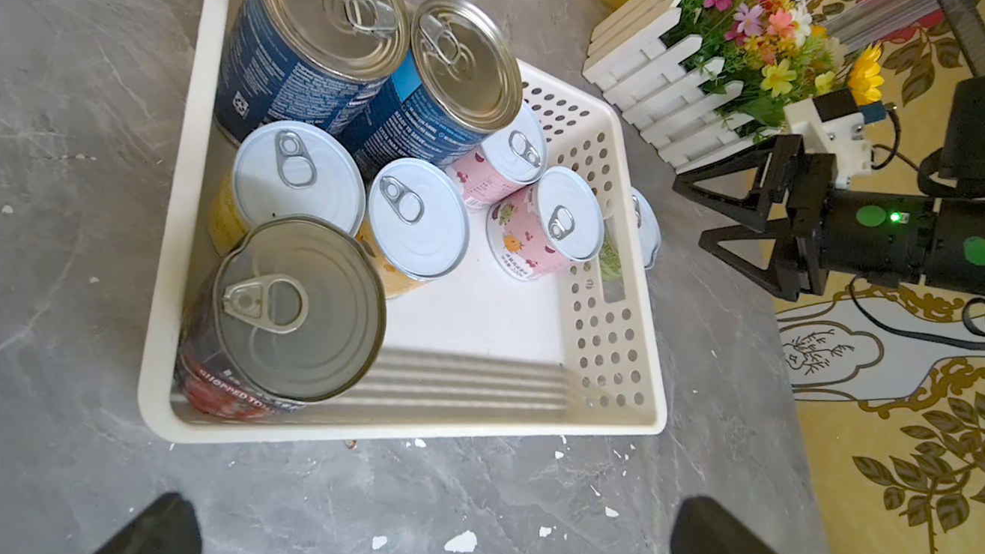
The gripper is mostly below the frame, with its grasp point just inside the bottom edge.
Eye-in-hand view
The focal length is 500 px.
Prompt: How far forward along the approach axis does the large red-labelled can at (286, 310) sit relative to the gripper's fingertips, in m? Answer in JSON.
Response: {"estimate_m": 0.108}

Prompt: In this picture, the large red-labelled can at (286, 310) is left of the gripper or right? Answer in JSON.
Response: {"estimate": "left"}

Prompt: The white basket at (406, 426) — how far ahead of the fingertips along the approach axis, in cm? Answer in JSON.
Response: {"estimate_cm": 11.8}

